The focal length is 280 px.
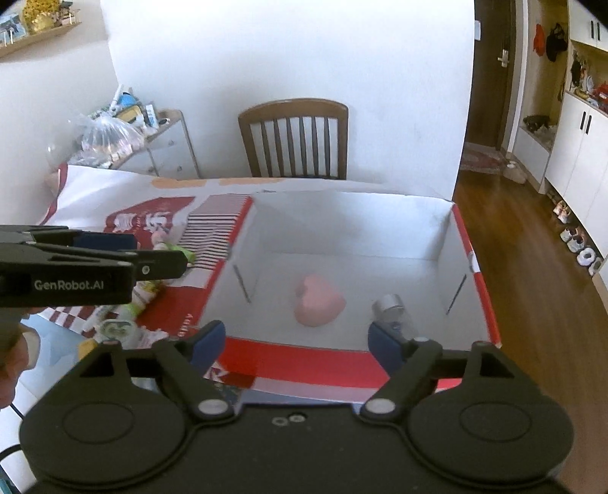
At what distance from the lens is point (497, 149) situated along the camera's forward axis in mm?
2277

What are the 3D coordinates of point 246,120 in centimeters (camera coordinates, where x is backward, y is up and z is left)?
(-107.5, 58.4, 21.5)

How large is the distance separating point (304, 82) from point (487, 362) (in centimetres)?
120.1

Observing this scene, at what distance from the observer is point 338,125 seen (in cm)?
107.5

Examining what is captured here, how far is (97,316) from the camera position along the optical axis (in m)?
0.378

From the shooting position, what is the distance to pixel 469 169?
209.0 cm

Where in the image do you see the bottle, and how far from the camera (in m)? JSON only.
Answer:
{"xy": [391, 310], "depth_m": 0.319}

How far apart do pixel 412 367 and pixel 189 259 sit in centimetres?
43.3

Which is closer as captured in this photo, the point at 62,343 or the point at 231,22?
the point at 62,343

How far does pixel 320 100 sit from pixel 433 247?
0.904 meters

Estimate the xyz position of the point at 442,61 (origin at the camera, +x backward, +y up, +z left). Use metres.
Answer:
(-0.807, 0.785, -0.573)

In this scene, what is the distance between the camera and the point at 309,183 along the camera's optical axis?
1.945 feet

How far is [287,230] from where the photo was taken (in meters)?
0.415

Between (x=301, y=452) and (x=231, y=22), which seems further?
(x=231, y=22)

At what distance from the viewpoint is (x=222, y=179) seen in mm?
650

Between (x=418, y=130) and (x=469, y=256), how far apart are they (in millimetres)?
1019

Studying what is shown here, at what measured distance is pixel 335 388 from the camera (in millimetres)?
292

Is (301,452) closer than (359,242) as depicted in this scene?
Yes
